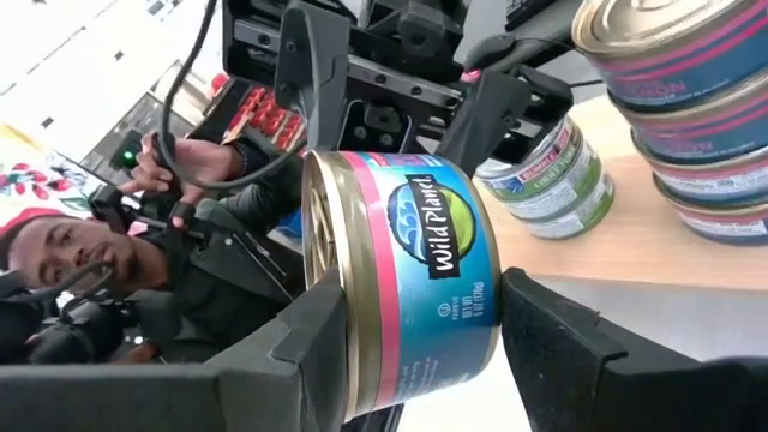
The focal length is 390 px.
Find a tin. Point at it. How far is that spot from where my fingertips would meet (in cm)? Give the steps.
Where the fingertips would meet: at (425, 285), depth ~ 10.9 cm
Tin: at (409, 244), depth ~ 9.3 cm
Ahead = object depth - fingertip depth = 9.3 - 10.9 = -1.6 cm
Right of the fingertips ~ -0.5 cm
Down from the fingertips ~ -1.3 cm
Straight-line distance = sqrt(ahead**2 + right**2 + down**2) = sqrt((-1.6)**2 + (-0.5)**2 + (-1.3)**2) = 2.1 cm
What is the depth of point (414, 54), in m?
0.20
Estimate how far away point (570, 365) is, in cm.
6.9
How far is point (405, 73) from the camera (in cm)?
20.7
